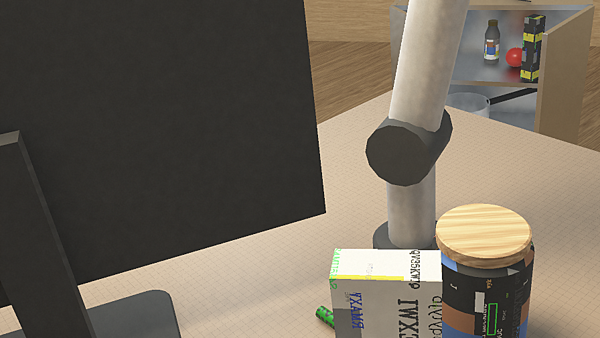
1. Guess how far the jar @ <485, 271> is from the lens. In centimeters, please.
51.5 centimetres.
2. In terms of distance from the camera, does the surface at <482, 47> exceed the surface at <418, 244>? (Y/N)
Y.
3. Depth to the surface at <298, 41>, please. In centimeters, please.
56.9 centimetres.
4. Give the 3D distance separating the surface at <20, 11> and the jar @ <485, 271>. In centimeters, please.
43.5 centimetres.
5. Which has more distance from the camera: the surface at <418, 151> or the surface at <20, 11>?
The surface at <418, 151>.
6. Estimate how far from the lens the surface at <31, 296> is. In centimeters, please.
56.2 centimetres.
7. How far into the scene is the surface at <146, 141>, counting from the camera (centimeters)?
56.2 centimetres.
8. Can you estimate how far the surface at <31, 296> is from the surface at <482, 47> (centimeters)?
186.5 centimetres.
